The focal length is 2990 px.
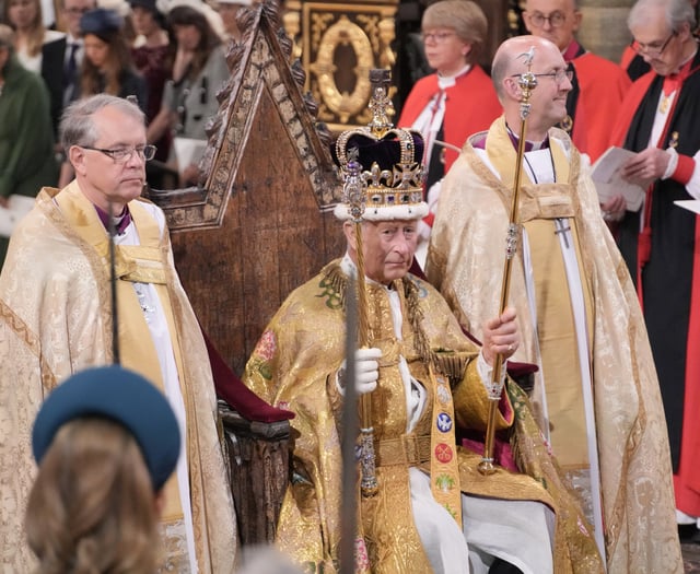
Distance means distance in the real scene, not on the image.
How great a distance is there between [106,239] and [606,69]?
7.12m

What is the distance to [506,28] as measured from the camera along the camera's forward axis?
17.7 metres

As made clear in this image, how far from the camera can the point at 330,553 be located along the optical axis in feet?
28.4

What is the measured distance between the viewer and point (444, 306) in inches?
381

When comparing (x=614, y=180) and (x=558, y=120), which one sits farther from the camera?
(x=614, y=180)

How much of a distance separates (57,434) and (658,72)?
9270 mm

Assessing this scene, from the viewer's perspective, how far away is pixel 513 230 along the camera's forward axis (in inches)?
378

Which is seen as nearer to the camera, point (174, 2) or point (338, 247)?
point (338, 247)

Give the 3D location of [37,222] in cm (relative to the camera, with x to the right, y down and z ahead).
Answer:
(-87, -18, 833)

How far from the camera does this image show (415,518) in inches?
347

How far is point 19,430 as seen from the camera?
27.0ft

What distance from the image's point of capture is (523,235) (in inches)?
414

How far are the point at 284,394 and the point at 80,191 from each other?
102 centimetres

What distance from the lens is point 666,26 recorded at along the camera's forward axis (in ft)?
42.6

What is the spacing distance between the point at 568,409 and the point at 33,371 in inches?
116

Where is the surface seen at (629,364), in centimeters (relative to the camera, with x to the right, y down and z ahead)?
(99, 27, 1057)

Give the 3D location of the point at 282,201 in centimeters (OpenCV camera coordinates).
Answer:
(-23, -29, 1022)

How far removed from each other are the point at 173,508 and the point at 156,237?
0.81 m

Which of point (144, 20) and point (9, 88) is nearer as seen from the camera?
point (9, 88)

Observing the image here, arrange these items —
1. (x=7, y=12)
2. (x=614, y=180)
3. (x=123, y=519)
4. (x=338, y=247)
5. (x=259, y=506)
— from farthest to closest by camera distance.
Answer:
(x=7, y=12), (x=614, y=180), (x=338, y=247), (x=259, y=506), (x=123, y=519)

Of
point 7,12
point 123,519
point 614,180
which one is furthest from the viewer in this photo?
point 7,12

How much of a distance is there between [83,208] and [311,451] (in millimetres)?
1060

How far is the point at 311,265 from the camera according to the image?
10.4 meters
